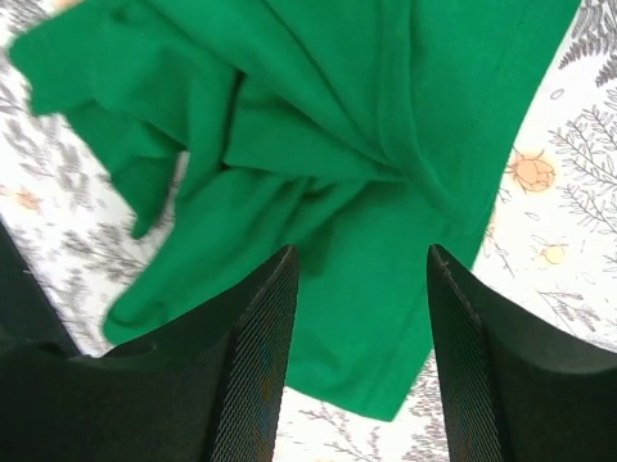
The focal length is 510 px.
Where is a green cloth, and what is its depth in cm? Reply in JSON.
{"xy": [343, 40], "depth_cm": 18.0}
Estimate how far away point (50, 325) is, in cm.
30.0
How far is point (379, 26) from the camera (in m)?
0.18
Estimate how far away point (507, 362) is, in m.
0.07
